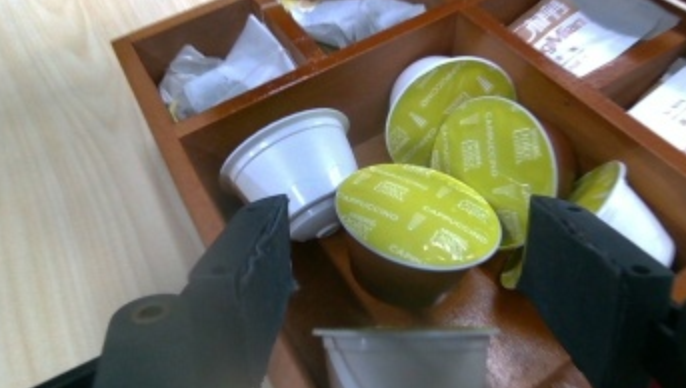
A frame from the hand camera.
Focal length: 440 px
(1) What's the distance to the white capsule seen at (291, 165) from the camera position? Round it.
Solution: about 6 in
(2) What's the camera's distance to the yellow-green lid seen at (417, 223)? Round it.
Solution: about 5 in
(3) Of the point at (225, 259) and the point at (51, 249), is the latter farther from the camera?
Solution: yes
(4) What's the distance from my viewpoint to the point at (21, 259)? Round it.
Solution: about 7 in
(5) Find the distance between the point at (61, 211) and the camera. Round it.
Solution: about 8 in
(6) The point at (279, 273) is how far from the camera? Round it.
Solution: about 3 in
(7) Of the two, the point at (235, 179) and the point at (31, 1), which one is farther back?
Solution: the point at (31, 1)
